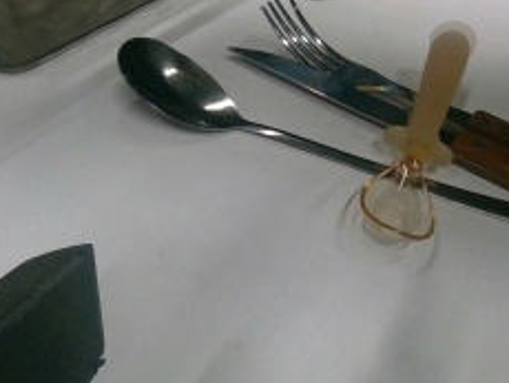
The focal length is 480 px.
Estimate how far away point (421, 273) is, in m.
0.161
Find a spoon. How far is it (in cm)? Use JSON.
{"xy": [171, 80], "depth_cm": 18.1}
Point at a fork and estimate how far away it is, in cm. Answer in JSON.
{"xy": [297, 36], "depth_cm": 22.9}
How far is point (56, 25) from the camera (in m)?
0.198
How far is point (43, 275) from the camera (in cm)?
7.3
